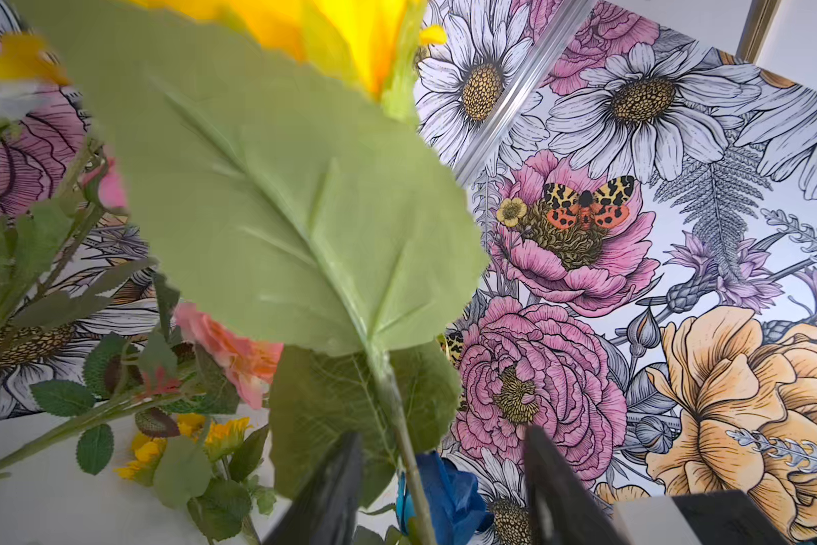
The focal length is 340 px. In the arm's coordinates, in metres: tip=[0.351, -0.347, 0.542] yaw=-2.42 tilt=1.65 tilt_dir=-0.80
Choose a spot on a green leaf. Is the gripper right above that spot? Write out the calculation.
Green leaf: at (96, 444)
Where the gripper would land: (421, 476)
Error right in the picture ≈ -0.120 m
Error up in the picture ≈ 0.089 m
Picture right, in the arm's axes = (cos(yaw), sin(yaw)) = (cos(-2.42), sin(-2.42)) = (-0.751, -0.661)
Picture up, in the arm's axes = (-sin(yaw), cos(yaw)) = (0.661, -0.751)
Move = error right × picture right + error up × picture up = -0.120 × (-0.751, -0.661) + 0.089 × (0.661, -0.751) = (0.149, 0.012) m
Goal = tip + move = (0.351, -0.347) + (0.149, 0.012) = (0.500, -0.335) m
Distance to move = √(0.149² + 0.012²) = 0.149 m
Lined up (within 0.02 m)? 0.149 ≥ 0.02, so no
